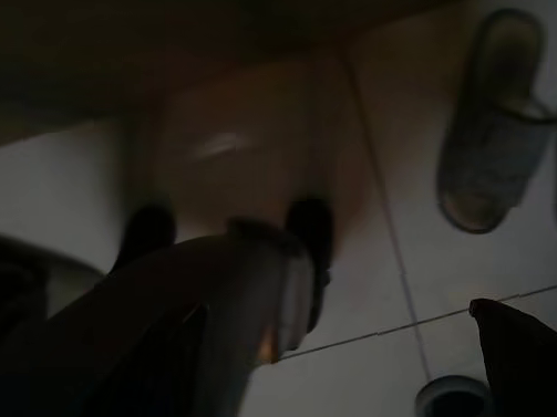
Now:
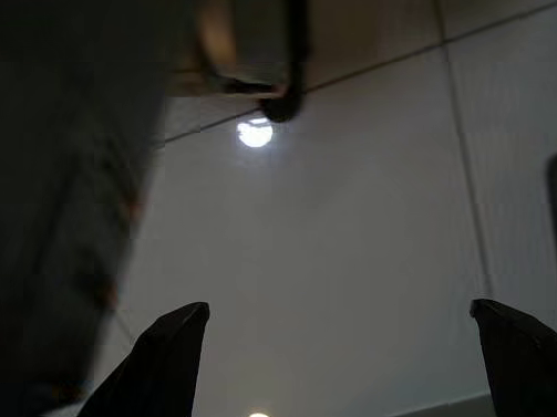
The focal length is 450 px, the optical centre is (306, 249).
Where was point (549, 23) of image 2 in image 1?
hidden
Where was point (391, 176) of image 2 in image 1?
out of view
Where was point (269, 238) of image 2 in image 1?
out of view
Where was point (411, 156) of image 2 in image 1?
out of view
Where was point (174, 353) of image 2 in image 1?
on the gripper
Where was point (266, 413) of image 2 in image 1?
out of view
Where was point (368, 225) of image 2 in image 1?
out of view
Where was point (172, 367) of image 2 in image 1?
on the gripper
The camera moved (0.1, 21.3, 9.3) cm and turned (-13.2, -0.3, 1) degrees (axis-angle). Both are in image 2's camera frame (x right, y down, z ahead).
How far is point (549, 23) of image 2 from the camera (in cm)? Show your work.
Match in image 1: hidden, so can't triangulate
Depth by eye: about 50.7 cm
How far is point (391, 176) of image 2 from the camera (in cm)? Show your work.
Match in image 1: out of view, so can't triangulate
Depth by eye: about 59.2 cm
